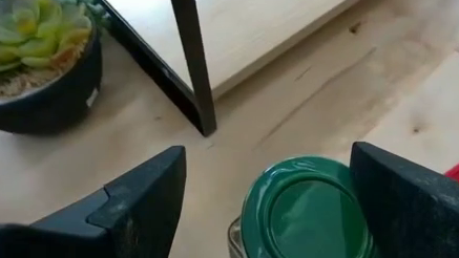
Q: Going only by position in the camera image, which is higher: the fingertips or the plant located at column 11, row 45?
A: The plant located at column 11, row 45.
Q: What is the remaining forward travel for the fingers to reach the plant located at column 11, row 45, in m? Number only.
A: 0.084
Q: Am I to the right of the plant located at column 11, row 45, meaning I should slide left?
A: Yes.
